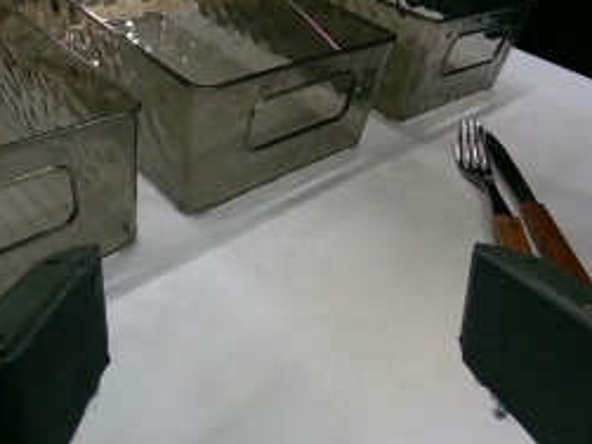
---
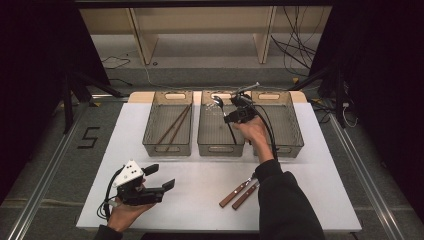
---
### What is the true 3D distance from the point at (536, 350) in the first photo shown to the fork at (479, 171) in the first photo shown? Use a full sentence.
The vector from the point at (536, 350) in the first photo shown to the fork at (479, 171) in the first photo shown has a length of 11.5 inches.

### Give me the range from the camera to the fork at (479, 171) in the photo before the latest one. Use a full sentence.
The camera sees the fork at (479, 171) in the photo before the latest one at a depth of 14.1 inches.

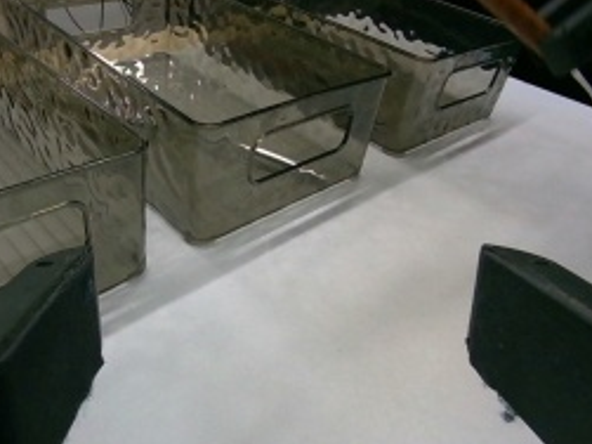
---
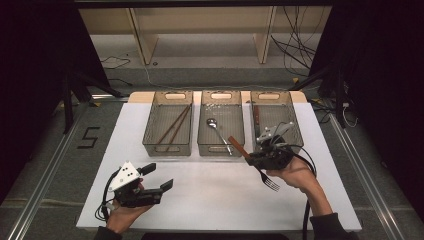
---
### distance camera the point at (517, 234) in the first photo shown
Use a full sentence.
The distance between the lens and the point at (517, 234) in the first photo shown is 11.6 inches.

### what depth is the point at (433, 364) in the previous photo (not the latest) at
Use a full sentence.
The point at (433, 364) in the previous photo (not the latest) appears at a camera distance of 9.7 inches.

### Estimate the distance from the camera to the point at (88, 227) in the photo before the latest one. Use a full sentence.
The point at (88, 227) in the photo before the latest one sits 8.5 inches from the camera.

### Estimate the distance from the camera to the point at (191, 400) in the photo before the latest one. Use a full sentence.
From the look of it, the point at (191, 400) in the photo before the latest one is 8.2 inches from the camera.

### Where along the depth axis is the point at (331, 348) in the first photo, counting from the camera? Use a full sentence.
The camera sees the point at (331, 348) in the first photo at a depth of 8.9 inches.

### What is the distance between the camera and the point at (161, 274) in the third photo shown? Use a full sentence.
The camera is separated from the point at (161, 274) in the third photo shown by 10.4 inches.

